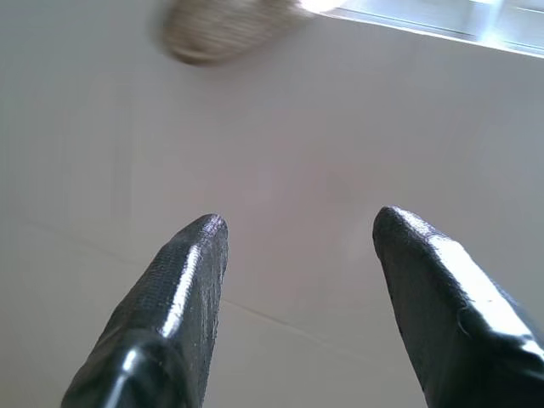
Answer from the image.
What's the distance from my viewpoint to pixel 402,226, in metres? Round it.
0.08 metres

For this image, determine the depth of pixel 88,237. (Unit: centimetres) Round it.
35 centimetres

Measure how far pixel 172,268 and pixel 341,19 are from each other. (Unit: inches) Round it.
8 inches

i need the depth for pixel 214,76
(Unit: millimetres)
248 millimetres

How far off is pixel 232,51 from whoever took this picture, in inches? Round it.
9 inches

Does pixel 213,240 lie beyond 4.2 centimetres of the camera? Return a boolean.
true

